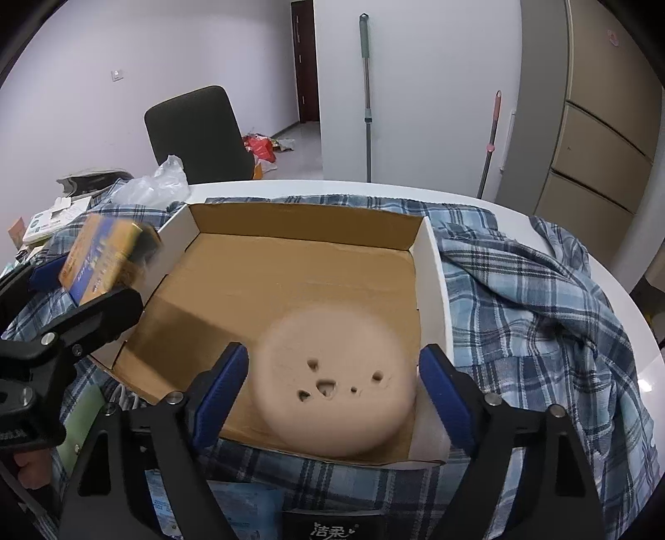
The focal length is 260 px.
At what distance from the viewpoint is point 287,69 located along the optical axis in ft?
8.903

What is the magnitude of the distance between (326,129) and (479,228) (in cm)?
114.8

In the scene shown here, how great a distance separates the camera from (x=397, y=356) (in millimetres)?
109

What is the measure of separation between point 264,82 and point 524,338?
3425 mm

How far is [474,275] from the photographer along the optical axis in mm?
201

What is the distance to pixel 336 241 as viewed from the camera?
0.776 ft

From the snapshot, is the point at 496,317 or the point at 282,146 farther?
the point at 282,146

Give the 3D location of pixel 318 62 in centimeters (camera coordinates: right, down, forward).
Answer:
(-6.2, -101.7, 89.2)

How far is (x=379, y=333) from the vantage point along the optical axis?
4.48 inches

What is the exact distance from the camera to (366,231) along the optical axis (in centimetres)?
22.3

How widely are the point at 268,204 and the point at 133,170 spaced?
1.795 metres

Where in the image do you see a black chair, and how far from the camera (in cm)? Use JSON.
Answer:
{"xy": [194, 128], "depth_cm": 74.5}

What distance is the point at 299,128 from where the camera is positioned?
3369mm

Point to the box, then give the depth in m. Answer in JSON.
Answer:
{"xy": [427, 291], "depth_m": 0.170}

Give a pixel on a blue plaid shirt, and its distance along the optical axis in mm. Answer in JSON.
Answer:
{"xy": [520, 299], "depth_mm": 165}

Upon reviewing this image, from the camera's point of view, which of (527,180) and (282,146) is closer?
(527,180)

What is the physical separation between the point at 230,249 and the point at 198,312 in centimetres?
7.7

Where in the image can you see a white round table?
[612, 285]

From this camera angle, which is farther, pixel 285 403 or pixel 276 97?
pixel 276 97

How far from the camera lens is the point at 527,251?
18.5 centimetres

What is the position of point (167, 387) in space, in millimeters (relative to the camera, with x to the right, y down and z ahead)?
(-116, 78, 141)
